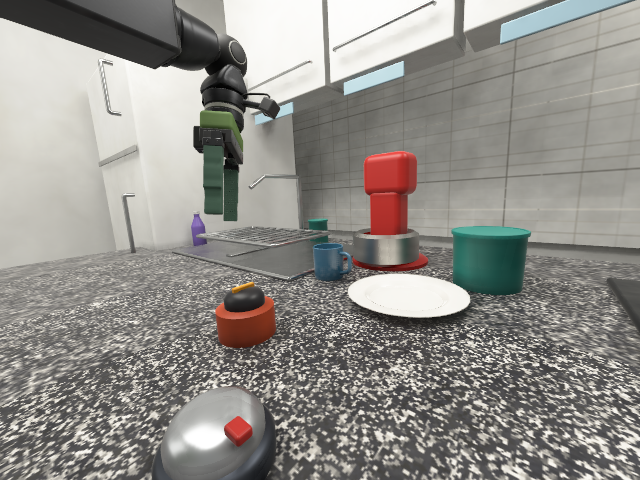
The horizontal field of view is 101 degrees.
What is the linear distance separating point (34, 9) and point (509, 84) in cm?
183.9

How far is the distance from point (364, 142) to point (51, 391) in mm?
2027

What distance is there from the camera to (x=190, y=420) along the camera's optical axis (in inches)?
9.48

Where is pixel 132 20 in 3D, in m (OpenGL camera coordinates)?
(-0.215, 0.252, -0.303)

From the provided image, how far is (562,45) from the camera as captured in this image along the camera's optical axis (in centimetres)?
126.7

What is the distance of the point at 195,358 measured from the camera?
42.0 cm

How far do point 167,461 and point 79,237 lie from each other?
2.219m

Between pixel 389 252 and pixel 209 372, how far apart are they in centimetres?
58.4

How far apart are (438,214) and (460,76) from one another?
81.7 cm

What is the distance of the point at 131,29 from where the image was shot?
303mm

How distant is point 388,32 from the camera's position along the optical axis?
110.7cm

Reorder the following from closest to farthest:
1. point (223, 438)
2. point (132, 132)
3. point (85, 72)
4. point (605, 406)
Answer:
1. point (223, 438)
2. point (605, 406)
3. point (132, 132)
4. point (85, 72)

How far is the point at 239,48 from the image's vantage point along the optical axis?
0.428m

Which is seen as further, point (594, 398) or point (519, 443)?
point (594, 398)

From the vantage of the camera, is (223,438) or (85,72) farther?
(85,72)

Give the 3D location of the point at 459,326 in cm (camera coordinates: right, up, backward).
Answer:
(25.2, -15.6, -47.7)

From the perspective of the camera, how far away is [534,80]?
4.428 ft

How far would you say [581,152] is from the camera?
1285mm

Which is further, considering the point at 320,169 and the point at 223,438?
the point at 320,169

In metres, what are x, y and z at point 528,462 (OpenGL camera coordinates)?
(0.188, -0.201, -0.238)

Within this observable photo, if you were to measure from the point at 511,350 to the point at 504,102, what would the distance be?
5.122ft

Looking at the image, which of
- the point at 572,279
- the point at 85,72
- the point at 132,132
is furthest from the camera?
the point at 85,72

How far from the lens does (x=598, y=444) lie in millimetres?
251
